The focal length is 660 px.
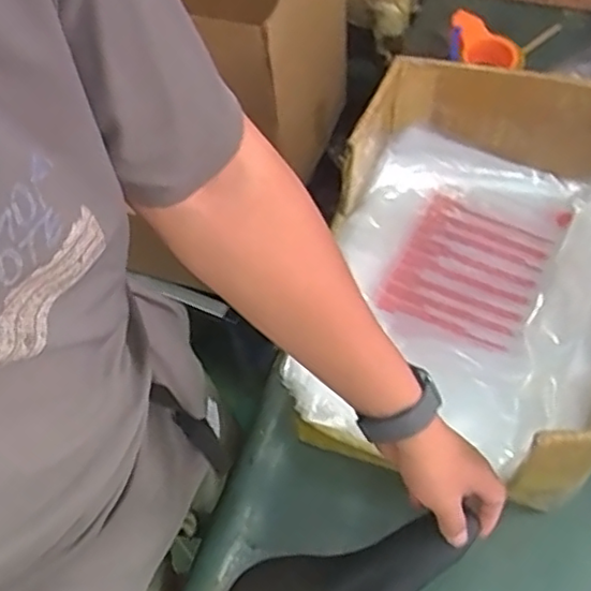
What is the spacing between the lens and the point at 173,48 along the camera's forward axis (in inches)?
13.28

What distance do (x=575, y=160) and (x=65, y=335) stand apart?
2.195 feet

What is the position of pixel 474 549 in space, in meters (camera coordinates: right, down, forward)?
(0.191, 0.271, 0.691)

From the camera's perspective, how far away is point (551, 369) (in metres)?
0.73

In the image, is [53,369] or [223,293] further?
[223,293]

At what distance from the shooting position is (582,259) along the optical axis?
803 mm

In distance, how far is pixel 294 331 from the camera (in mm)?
477

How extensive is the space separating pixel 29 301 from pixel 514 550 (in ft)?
1.92

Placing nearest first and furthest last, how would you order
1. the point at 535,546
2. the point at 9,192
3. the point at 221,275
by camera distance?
the point at 9,192 < the point at 221,275 < the point at 535,546

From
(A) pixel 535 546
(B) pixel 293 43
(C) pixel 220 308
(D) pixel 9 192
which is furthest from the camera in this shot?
(C) pixel 220 308

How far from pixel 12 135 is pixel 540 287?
667 millimetres

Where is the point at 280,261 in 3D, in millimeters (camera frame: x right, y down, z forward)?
(-10, -23, 444)

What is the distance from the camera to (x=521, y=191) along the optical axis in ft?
2.81

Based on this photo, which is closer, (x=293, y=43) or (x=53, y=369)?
(x=53, y=369)

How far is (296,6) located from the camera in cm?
106.5

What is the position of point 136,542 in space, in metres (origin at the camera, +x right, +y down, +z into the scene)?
(-0.133, 0.206, 0.539)

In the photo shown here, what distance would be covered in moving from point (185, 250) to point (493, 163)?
0.54m

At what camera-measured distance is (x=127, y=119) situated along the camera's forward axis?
0.33m

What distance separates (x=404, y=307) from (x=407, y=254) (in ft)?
0.25

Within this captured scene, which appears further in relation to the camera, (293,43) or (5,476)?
(293,43)

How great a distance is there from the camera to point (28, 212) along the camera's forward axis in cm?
27.8

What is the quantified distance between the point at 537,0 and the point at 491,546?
91.2 centimetres

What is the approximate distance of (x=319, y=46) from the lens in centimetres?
109.3
